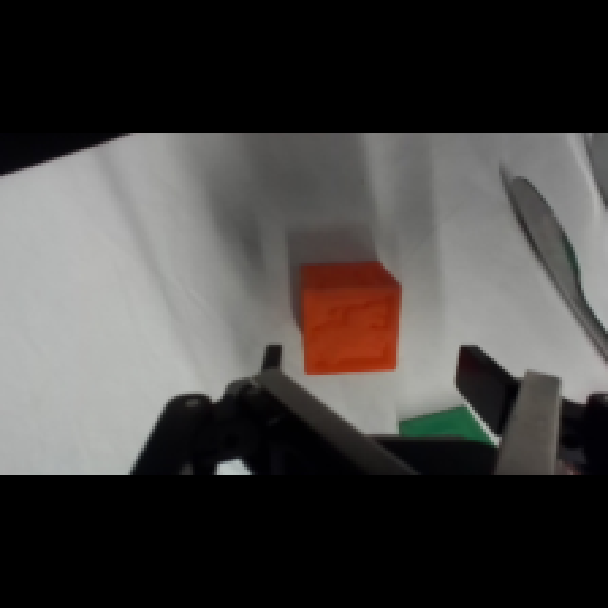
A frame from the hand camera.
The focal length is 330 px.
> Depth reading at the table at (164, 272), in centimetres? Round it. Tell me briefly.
Roughly 23 centimetres from the viewpoint.
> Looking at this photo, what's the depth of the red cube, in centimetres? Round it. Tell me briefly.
It's 19 centimetres away.
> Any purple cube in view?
No.
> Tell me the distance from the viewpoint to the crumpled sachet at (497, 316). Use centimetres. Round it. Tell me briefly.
This image doesn't seem to have a crumpled sachet in it.
